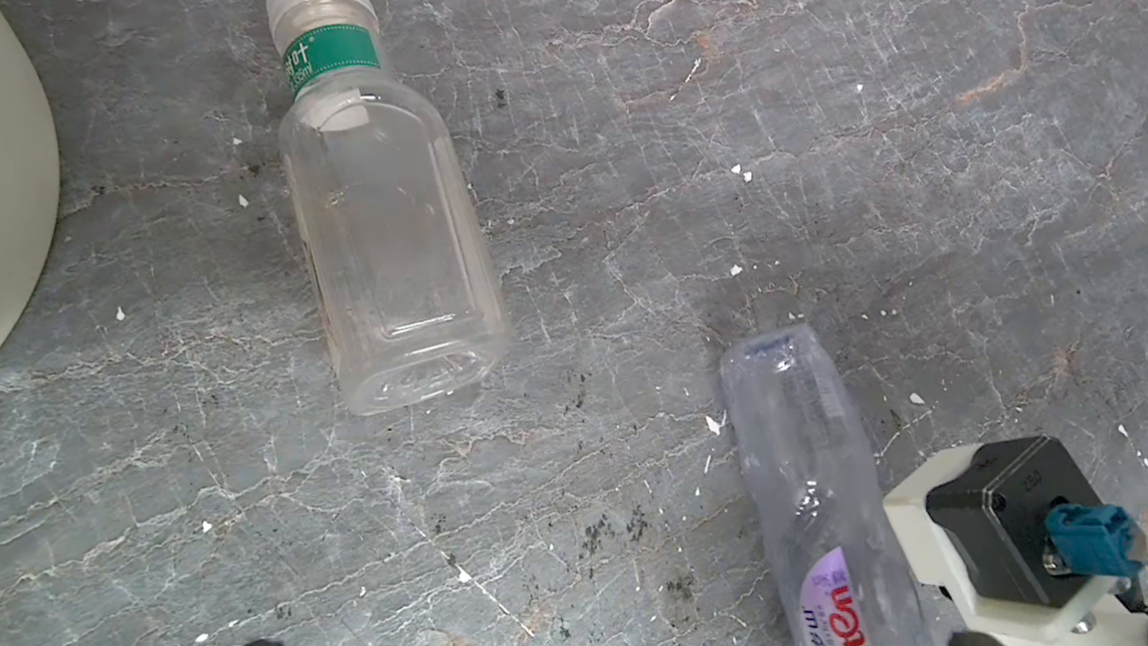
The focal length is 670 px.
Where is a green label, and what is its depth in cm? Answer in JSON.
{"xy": [337, 46], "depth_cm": 25.4}
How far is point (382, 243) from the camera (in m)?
0.224
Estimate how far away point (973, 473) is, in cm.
19.4
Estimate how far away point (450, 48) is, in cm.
31.7
